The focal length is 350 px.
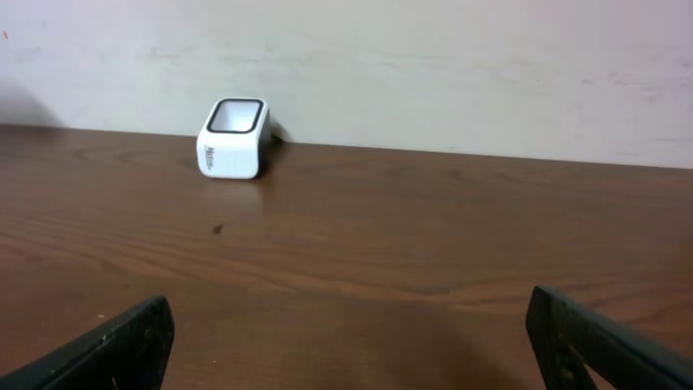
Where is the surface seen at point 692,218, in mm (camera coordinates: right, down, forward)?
(431, 30, 430)

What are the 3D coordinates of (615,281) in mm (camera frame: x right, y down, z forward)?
(265, 85, 338)

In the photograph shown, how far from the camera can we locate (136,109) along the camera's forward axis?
63.7 cm

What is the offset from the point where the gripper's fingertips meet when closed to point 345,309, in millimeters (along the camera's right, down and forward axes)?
(3, 66, 213)

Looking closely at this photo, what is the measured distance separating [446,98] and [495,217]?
0.688 feet

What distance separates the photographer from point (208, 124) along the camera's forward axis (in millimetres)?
500

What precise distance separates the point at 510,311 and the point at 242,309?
23.5 cm

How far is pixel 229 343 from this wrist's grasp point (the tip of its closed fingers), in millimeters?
220

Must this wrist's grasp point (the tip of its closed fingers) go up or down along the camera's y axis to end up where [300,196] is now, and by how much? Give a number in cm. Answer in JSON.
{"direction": "up", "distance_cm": 3.1}

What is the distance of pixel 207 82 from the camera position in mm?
591

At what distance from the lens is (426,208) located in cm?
44.6

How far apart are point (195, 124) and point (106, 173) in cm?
17.3

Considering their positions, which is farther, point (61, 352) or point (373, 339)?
point (373, 339)

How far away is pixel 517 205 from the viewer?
453mm

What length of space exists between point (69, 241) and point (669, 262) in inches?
25.20

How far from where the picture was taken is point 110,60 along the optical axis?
1.959 ft

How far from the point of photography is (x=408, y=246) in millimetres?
383

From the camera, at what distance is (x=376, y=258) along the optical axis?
14.38 inches

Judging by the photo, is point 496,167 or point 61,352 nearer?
point 61,352

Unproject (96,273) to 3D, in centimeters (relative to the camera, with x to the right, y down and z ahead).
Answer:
(-24.1, 7.8, 34.0)

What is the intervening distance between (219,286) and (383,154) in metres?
0.348

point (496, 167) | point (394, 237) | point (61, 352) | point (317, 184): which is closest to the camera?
point (61, 352)

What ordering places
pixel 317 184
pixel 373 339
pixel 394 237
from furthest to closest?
pixel 317 184 > pixel 394 237 > pixel 373 339

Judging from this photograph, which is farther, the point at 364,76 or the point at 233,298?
the point at 364,76

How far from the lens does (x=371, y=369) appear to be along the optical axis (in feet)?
0.853

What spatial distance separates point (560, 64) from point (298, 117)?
0.401 m

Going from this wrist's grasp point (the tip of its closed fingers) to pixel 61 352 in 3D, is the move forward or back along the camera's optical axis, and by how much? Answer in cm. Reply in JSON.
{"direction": "back", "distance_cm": 2.9}
